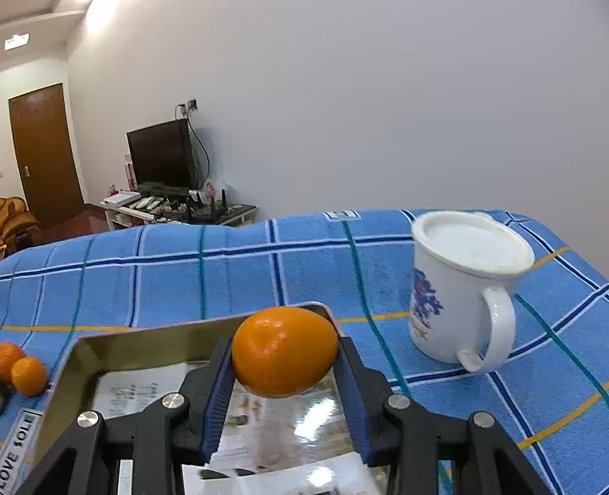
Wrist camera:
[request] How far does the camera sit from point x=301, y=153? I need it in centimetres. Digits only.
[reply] 132.4
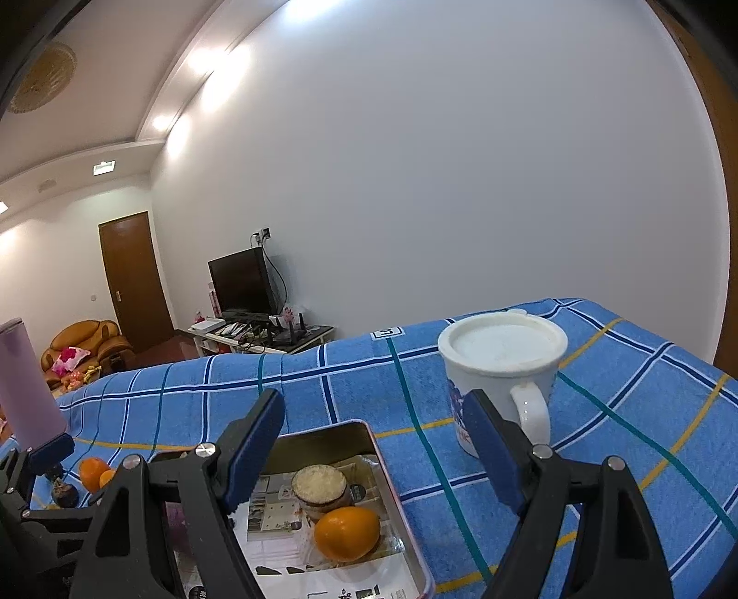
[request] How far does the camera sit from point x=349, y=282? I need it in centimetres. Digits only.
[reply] 147.3
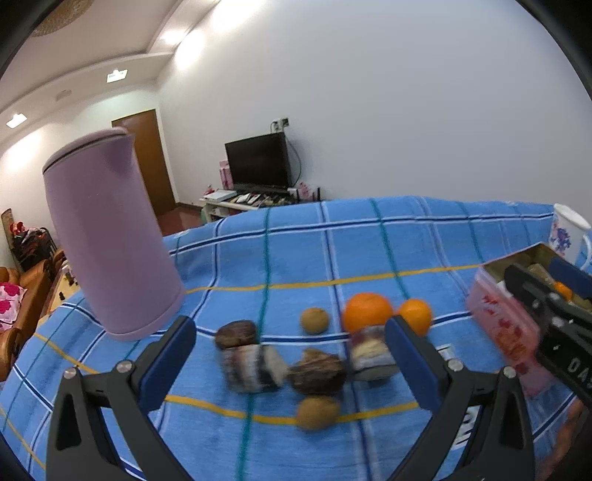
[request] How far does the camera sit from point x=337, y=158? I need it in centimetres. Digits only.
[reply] 144.1
